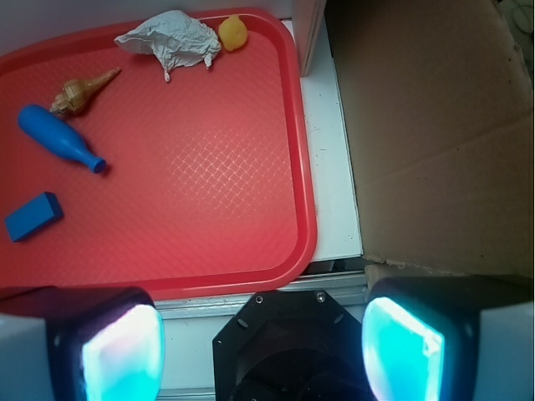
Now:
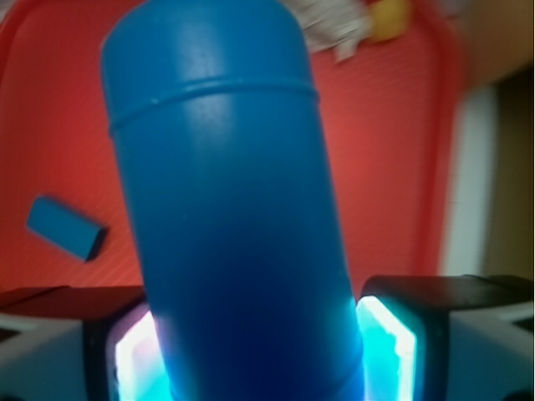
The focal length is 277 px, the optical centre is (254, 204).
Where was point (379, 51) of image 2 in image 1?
[232, 58]
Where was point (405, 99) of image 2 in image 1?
[258, 88]
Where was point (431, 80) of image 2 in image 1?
[274, 70]
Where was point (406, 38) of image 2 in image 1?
[251, 44]
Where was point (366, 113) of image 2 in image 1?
[230, 103]
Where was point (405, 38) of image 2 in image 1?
[250, 45]
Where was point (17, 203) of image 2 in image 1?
out of view
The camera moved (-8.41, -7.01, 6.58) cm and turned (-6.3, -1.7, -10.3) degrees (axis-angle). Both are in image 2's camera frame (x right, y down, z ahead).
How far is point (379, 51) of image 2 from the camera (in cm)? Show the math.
Match in image 1: (232, 58)
Lens distortion: too large to triangulate
Depth by eye ≈ 21.5 cm
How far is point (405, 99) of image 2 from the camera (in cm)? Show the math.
Match in image 1: (258, 88)
Lens distortion: too large to triangulate
Depth by eye ≈ 21.6 cm
